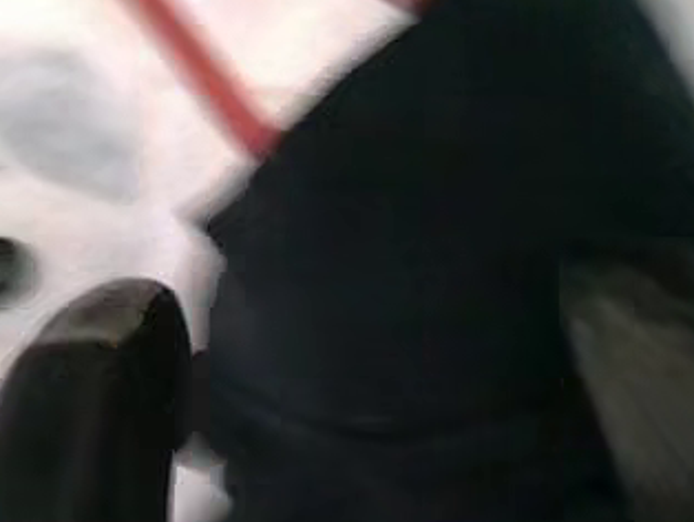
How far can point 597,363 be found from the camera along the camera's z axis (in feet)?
0.290

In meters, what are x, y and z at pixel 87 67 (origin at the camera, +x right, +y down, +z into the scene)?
(-0.252, -0.186, 0.863)

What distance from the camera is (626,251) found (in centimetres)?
9.1

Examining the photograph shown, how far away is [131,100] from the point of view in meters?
0.859

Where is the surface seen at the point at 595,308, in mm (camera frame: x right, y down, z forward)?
(24, 5, 89)

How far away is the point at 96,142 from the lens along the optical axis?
0.840 meters

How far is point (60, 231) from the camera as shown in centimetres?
80.9

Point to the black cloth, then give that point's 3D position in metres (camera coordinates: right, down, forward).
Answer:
(524, 297), at (0.020, 0.004, 0.103)

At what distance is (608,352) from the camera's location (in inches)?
3.43

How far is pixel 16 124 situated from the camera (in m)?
0.834

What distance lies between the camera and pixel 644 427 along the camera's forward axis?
0.267 feet
